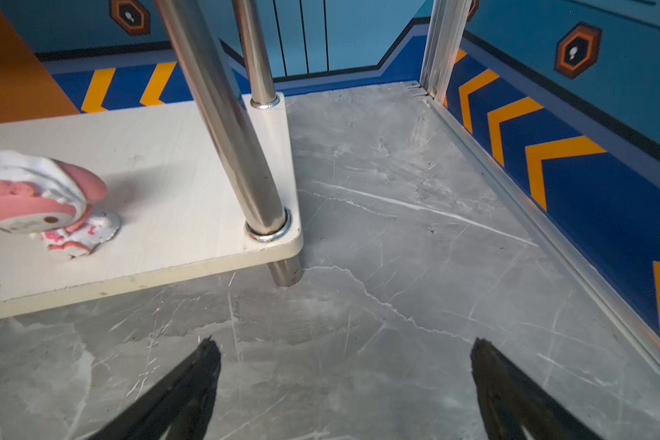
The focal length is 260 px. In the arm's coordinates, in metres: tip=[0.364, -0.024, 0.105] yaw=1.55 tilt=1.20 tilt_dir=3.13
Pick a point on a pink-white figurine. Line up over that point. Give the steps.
Pink-white figurine: at (45, 191)
Where the gripper would land: (345, 395)
Gap right in the image: about -0.146 m
Gap up in the image: about 0.065 m
Image right, in the arm's axes = (cos(yaw), sin(yaw)) = (cos(1.55), sin(1.55)) = (0.021, 1.000)
Image up, in the arm's axes = (-sin(yaw), cos(yaw)) = (-1.000, 0.021)
Move = gap right * image right + gap up * image up = -0.146 * (0.021, 1.000) + 0.065 * (-1.000, 0.021) = (-0.068, -0.145) m
New position = tip + move = (0.364, -0.024) + (-0.068, -0.145) = (0.296, -0.169) m
Length of the move = sqrt((-0.068)^2 + (-0.145)^2) = 0.160 m
Lined up already (within 0.02 m)? 0.160 >= 0.02, so no
